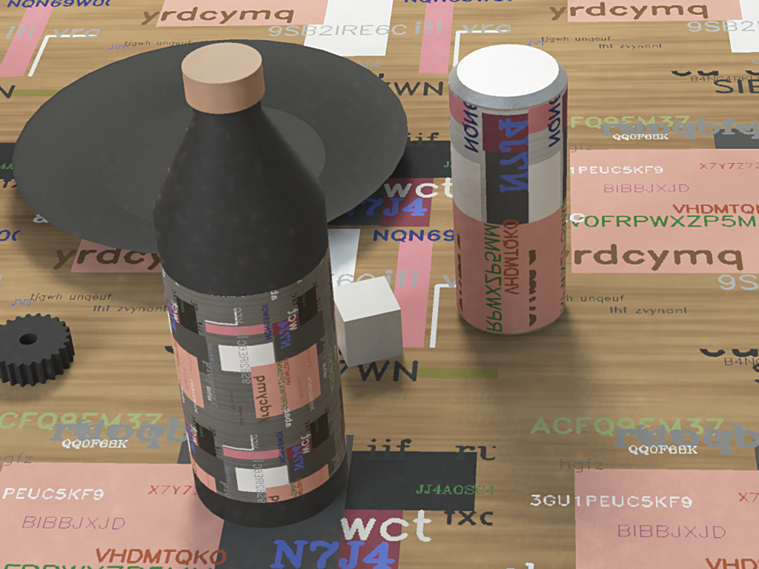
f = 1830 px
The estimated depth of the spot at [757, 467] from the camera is 79.3 cm.
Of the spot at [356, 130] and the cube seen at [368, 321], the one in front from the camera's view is the cube seen at [368, 321].
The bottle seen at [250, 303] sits 70.7 cm from the camera.
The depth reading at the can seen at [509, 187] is 81.8 cm.
